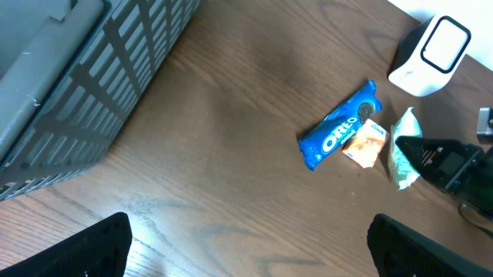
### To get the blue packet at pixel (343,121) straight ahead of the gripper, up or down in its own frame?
Down.

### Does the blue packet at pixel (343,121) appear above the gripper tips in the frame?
Yes.

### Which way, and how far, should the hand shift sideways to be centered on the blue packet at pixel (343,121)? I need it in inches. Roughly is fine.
6 in right.

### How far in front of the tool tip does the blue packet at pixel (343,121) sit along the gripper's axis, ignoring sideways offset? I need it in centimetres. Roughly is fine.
Around 31 cm.

